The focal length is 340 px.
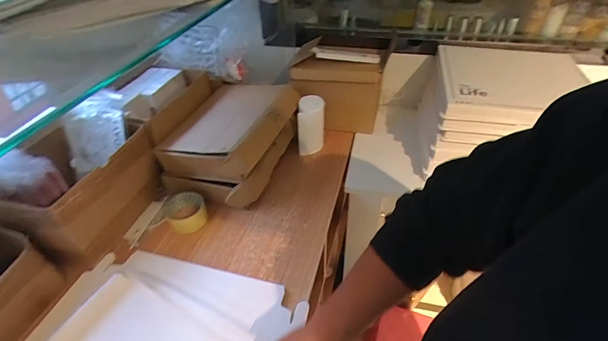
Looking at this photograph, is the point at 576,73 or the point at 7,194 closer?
the point at 7,194

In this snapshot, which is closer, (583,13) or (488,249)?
(488,249)

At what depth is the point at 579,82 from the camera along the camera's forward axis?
3.066 feet

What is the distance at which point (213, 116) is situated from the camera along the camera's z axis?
2.631 ft

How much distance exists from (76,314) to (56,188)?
0.662ft

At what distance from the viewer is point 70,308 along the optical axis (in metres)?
0.551

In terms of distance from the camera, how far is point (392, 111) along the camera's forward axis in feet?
3.627

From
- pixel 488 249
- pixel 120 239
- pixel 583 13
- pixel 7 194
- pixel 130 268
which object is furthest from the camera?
pixel 583 13

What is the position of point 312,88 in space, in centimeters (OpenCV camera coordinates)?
(2.3, -23.2, 95.0)

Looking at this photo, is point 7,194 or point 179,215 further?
point 179,215

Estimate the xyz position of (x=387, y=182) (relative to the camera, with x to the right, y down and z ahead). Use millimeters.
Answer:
(205, 29, 831)

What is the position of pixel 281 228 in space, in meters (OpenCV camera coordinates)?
(-0.047, 0.125, 0.727)

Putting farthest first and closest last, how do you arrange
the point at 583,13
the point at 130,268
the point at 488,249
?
the point at 583,13 → the point at 130,268 → the point at 488,249

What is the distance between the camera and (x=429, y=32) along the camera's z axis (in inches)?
42.08

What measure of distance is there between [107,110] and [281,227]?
0.423 metres

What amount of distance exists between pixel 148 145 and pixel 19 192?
0.260 meters

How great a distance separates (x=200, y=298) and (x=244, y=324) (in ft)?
0.298

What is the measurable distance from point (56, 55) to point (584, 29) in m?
1.194

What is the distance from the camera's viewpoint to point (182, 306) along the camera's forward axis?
0.559 m

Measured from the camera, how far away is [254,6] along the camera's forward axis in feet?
2.880

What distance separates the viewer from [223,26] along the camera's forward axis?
0.831m

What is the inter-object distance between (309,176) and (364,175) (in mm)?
139

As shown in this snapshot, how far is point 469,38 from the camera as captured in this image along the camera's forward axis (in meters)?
1.011
